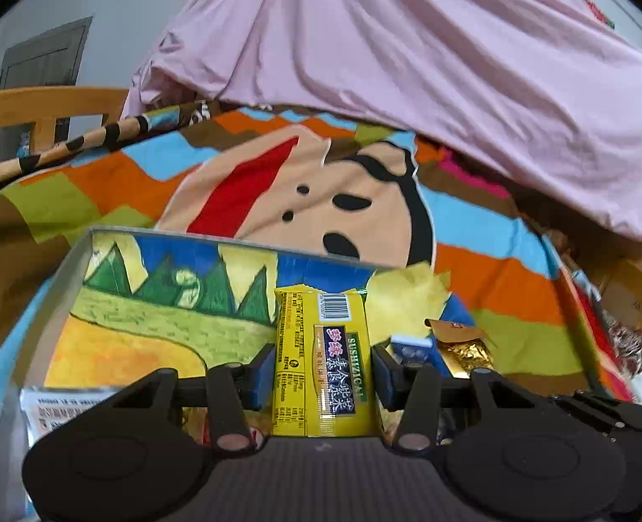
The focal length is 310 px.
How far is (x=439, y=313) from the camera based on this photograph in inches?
11.49

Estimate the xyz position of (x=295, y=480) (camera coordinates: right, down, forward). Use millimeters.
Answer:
(-5, 40, 46)

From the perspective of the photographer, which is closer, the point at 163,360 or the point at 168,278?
the point at 163,360

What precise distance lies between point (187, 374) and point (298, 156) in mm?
282

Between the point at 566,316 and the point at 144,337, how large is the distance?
488mm

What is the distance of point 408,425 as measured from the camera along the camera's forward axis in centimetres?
6.3

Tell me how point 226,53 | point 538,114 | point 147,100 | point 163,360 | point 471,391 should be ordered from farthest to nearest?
1. point 226,53
2. point 147,100
3. point 538,114
4. point 163,360
5. point 471,391

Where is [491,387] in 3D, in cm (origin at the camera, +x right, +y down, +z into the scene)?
(5.4, 4.0, 8.1)

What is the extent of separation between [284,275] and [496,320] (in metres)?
0.246

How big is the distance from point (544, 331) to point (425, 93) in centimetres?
44.1

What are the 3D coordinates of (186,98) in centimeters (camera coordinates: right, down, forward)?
(-27.8, -34.1, 53.3)

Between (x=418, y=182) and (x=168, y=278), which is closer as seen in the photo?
(x=168, y=278)

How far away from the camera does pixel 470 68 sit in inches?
17.60

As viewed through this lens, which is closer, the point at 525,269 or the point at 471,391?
the point at 471,391

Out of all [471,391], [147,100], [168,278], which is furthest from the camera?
[147,100]

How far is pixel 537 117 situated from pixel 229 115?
0.531m

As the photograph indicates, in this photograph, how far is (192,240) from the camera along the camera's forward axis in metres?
0.245

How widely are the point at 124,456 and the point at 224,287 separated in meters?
0.207

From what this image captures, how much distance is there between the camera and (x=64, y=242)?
184mm

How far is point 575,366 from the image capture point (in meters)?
0.268

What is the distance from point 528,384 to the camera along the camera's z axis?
253 mm

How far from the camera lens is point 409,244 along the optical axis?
14.02 inches

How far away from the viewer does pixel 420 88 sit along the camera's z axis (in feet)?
1.592
